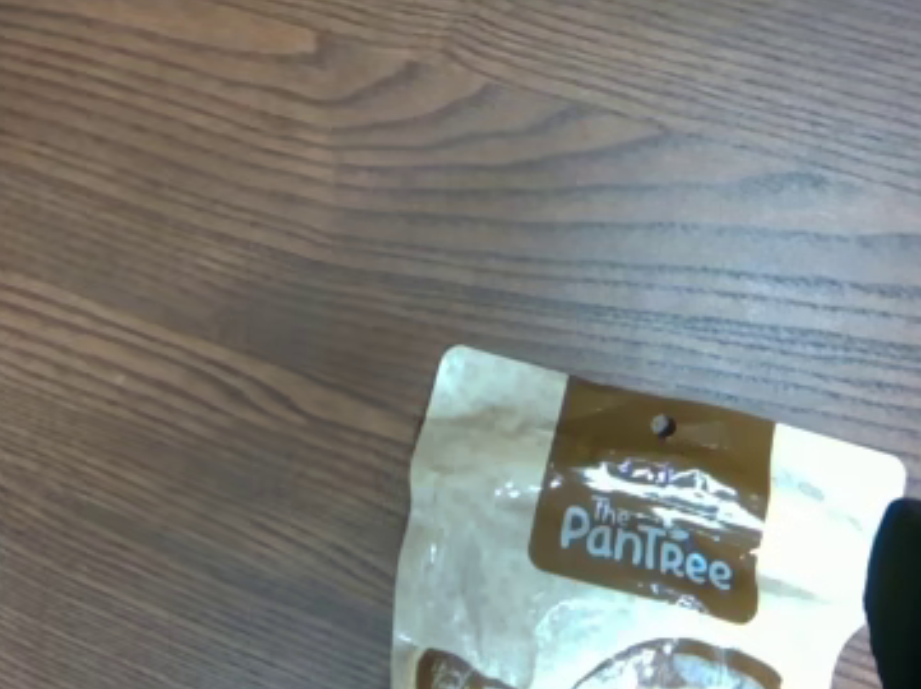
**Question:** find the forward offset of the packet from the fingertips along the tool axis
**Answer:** 12.8 cm

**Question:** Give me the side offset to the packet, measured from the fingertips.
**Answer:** right: 7.1 cm

